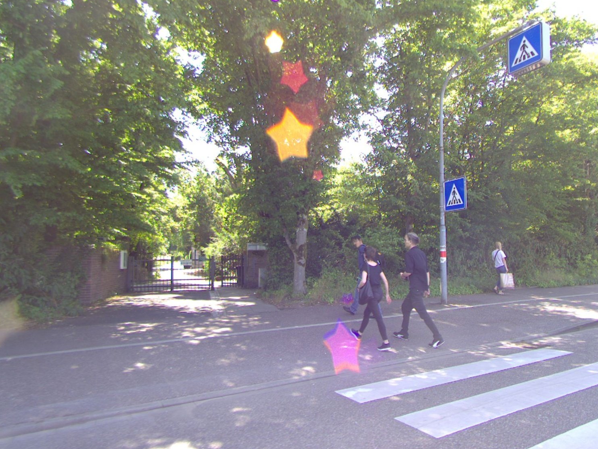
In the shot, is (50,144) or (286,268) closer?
(50,144)

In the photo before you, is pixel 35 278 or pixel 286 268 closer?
pixel 35 278

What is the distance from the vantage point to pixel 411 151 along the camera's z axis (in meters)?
13.4

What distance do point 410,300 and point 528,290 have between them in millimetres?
7504

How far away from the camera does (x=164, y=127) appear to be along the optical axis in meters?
9.01

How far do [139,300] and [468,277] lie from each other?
32.7 ft

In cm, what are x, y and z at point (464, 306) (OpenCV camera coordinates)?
(393, 188, 909)

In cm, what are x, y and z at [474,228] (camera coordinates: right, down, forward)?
(662, 13, 1449)

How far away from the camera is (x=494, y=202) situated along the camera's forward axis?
621 inches

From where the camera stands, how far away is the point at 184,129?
29.5 feet

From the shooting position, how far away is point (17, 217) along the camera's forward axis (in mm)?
8606

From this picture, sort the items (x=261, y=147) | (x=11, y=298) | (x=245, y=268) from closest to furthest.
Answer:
(x=11, y=298)
(x=261, y=147)
(x=245, y=268)

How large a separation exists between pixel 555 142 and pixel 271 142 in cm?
1194

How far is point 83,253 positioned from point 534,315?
437 inches

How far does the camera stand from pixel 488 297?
34.4 feet

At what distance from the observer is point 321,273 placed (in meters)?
11.7

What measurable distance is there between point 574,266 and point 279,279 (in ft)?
42.9

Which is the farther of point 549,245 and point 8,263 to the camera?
point 549,245

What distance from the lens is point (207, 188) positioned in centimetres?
3870

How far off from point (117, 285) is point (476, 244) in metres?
13.4

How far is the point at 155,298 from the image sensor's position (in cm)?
1113

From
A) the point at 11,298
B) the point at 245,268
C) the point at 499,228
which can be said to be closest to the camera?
the point at 11,298

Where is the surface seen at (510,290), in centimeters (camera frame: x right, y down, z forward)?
(670, 200, 1202)
